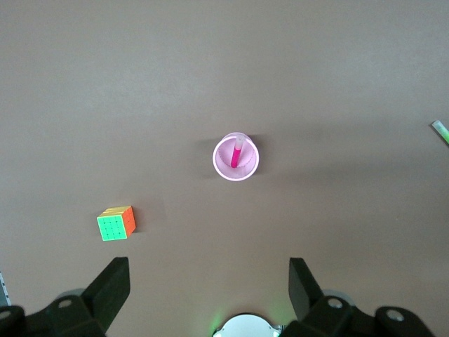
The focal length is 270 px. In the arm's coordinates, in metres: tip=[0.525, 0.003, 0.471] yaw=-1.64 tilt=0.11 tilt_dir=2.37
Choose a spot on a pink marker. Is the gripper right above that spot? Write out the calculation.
Pink marker: pixel (240, 138)
Where the gripper would land: (235, 164)
Offset right in the picture ≈ 0.014 m
Offset up in the picture ≈ 0.063 m
Picture right, in the arm's axes = (cos(yaw), sin(yaw)) = (cos(-1.64), sin(-1.64)) = (-0.069, -0.998)
Picture up, in the arm's axes = (-sin(yaw), cos(yaw)) = (0.998, -0.069)
Move = offset right × picture right + offset up × picture up = 0.014 × (-0.069, -0.998) + 0.063 × (0.998, -0.069) = (0.062, -0.018) m
New position = tip + move = (0.525, 0.003) + (0.062, -0.018) = (0.587, -0.015) m
Length of the move = √(0.062² + (-0.018)²) = 0.065 m
Lined up (within 0.02 m)? 0.065 ≥ 0.02, so no
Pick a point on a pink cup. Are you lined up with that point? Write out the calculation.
Pink cup: pixel (240, 171)
Where the gripper would land: (235, 164)
Offset right in the picture ≈ 0.012 m
Offset up in the picture ≈ -0.011 m
Picture right, in the arm's axes = (cos(yaw), sin(yaw)) = (cos(-1.64), sin(-1.64)) = (-0.069, -0.998)
Picture up, in the arm's axes = (-sin(yaw), cos(yaw)) = (0.998, -0.069)
Move = offset right × picture right + offset up × picture up = 0.012 × (-0.069, -0.998) + (-0.011) × (0.998, -0.069) = (-0.012, -0.011) m
New position = tip + move = (0.525, 0.003) + (-0.012, -0.011) = (0.513, -0.008) m
Length of the move = √((-0.012)² + (-0.011)²) = 0.016 m
Lined up (within 0.02 m)? 0.016 < 0.02, so yes
